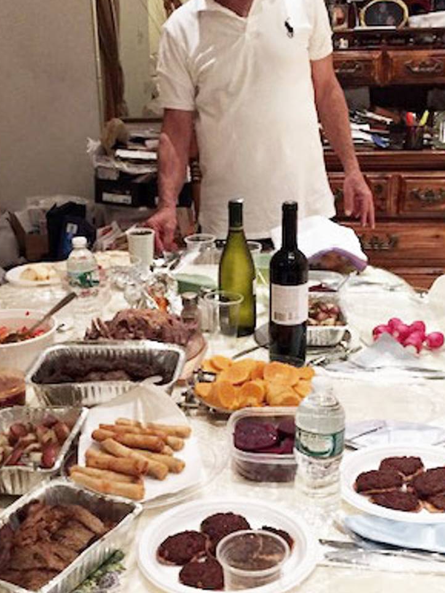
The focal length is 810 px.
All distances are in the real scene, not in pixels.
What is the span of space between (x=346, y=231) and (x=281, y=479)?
4.01 feet

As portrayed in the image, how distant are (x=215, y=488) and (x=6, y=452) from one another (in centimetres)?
33

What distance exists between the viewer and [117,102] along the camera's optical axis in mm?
4048

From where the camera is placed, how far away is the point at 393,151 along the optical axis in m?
3.56

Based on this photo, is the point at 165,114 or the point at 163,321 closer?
the point at 163,321

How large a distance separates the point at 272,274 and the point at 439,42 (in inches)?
96.6

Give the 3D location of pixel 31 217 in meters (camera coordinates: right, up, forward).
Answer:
(-0.89, 0.37, 3.82)

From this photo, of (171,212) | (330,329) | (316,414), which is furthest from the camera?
(171,212)

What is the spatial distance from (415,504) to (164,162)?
1834 millimetres

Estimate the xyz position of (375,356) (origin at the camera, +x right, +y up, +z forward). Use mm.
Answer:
(305, -121, 1610)

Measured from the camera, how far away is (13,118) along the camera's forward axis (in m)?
4.07

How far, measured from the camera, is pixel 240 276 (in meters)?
1.89

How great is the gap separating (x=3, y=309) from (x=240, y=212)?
0.64 m

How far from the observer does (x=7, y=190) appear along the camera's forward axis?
164 inches

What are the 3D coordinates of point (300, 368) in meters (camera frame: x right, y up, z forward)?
(0.15, -0.13, 1.50)

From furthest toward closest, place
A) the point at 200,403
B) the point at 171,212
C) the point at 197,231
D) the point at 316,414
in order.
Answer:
the point at 197,231, the point at 171,212, the point at 200,403, the point at 316,414

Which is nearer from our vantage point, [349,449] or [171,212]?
[349,449]

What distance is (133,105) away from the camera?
13.3 ft

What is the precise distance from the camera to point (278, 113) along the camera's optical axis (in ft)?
8.87

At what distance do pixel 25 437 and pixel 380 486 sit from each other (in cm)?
56

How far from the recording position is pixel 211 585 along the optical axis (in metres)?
0.95

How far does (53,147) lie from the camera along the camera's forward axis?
4.09 metres

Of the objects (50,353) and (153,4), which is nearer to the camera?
(50,353)
